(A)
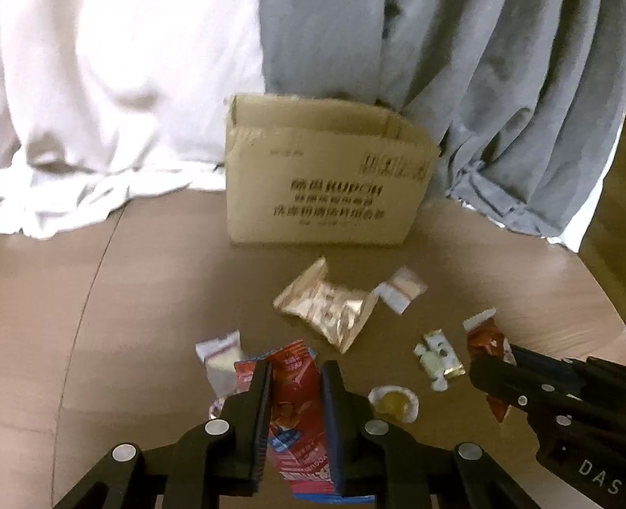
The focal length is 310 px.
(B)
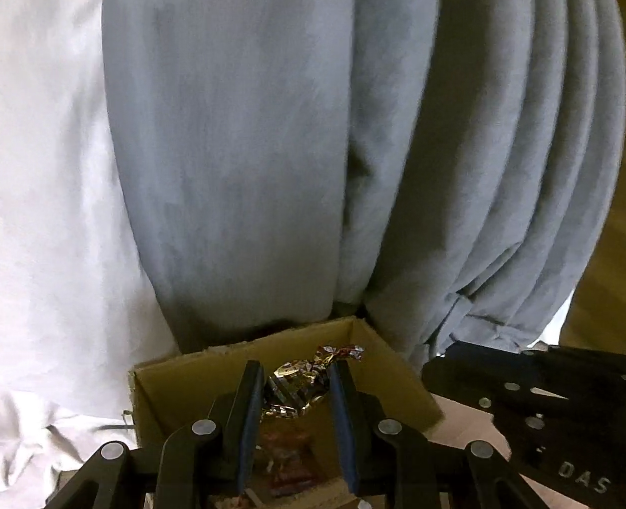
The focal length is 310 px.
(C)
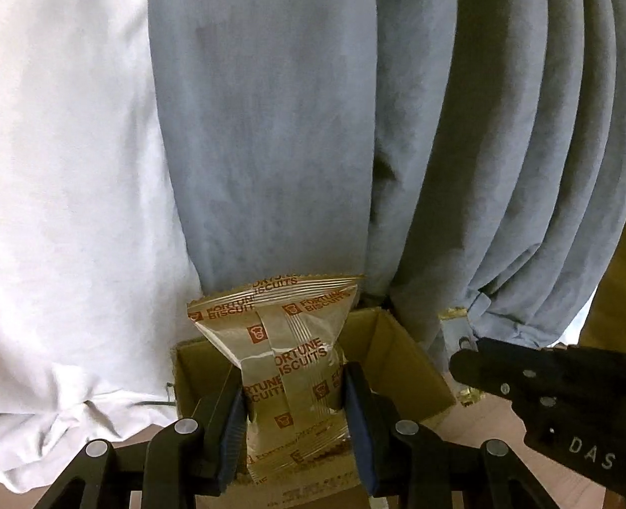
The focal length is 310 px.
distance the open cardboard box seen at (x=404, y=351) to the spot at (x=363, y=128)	228 mm
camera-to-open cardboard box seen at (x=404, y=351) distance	308 mm
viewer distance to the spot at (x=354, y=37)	160 mm
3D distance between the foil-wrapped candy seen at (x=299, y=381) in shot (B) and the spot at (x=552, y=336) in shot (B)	666 mm
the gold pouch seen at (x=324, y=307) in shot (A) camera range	279 mm
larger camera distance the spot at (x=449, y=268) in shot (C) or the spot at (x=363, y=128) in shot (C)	The spot at (x=449, y=268) in shot (C)
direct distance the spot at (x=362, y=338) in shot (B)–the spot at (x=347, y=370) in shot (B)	216 mm
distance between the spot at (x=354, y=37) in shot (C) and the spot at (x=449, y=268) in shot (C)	227 mm
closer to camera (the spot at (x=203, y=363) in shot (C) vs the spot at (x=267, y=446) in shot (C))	The spot at (x=267, y=446) in shot (C)
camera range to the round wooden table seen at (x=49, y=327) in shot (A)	233 mm
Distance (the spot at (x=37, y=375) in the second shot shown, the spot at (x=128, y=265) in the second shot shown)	113 mm
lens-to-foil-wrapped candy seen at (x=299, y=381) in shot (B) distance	115 mm
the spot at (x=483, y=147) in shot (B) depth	214 mm
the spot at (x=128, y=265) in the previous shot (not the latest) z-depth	191 mm
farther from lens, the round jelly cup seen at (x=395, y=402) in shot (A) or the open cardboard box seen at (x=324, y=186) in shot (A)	The open cardboard box
